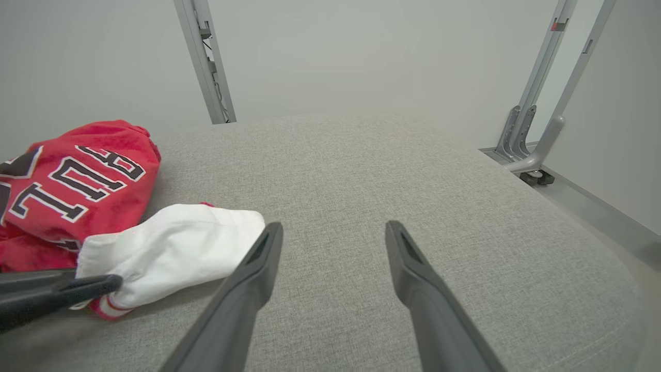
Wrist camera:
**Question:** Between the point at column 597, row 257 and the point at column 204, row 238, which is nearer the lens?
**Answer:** The point at column 204, row 238.

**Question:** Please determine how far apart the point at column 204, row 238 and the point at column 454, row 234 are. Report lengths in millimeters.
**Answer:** About 208 millimetres.

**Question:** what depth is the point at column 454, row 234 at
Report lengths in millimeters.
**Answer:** About 230 millimetres.

